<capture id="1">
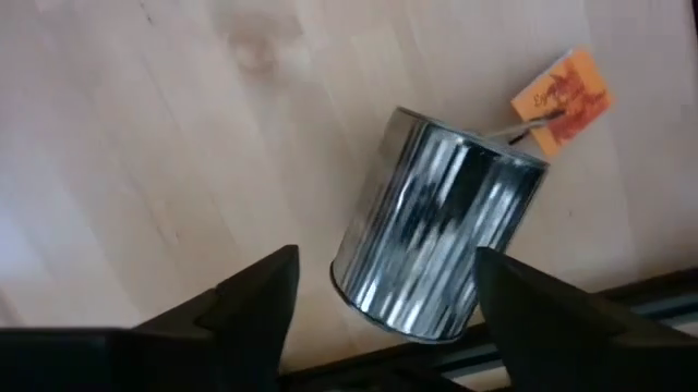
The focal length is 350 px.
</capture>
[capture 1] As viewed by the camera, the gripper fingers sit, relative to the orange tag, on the left.
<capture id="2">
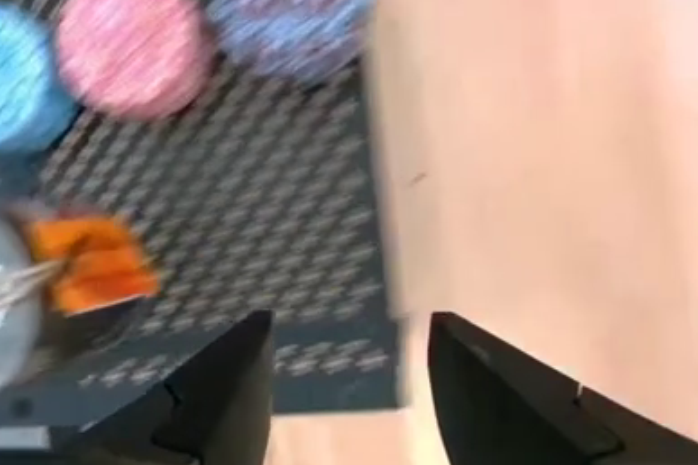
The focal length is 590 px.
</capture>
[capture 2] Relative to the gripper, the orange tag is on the left.
